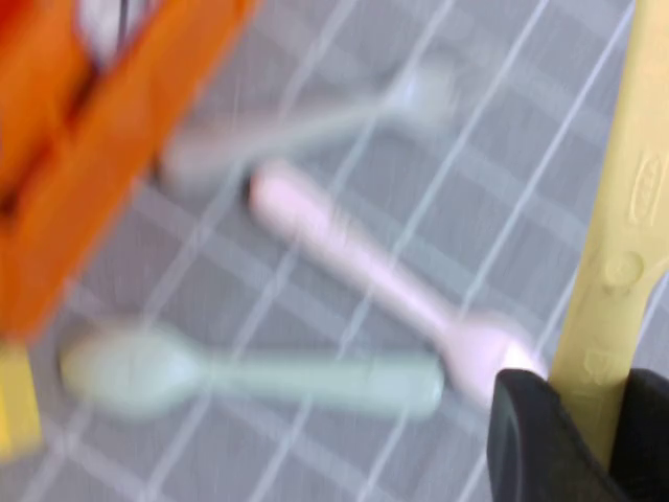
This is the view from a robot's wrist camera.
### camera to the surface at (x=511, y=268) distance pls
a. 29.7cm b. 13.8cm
a

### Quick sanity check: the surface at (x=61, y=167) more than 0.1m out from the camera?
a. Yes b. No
a

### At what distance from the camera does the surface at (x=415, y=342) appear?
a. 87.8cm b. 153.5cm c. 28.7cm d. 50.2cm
c

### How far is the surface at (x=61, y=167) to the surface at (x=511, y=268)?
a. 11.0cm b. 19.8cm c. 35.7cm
b

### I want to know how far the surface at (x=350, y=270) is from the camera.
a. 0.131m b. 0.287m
b

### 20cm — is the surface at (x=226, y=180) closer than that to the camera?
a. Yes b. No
b

